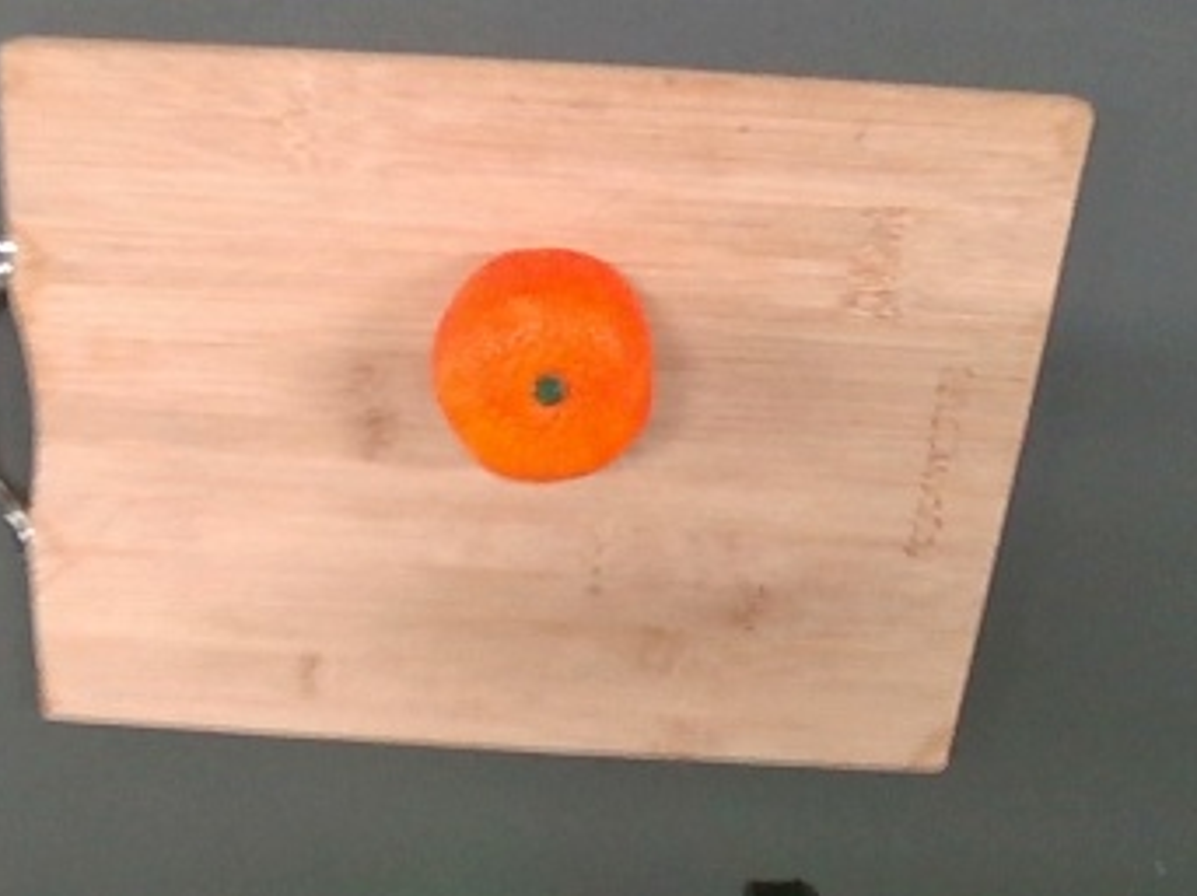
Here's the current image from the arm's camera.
1. Which way should the camera pan to push the cutting board at [274, 547] further from the centre of the view, right or left?
Right.
2. If someone assumed the cutting board at [274, 547] was exactly as large as the orange at [540, 341], would they underestimate or overestimate the size of the cutting board at [274, 547]?
Underestimate.
3. Suppose a robot drags the cutting board at [274, 547] a little to the right. Relative to the image, is that toward the centre or away from the centre?
Toward the centre.
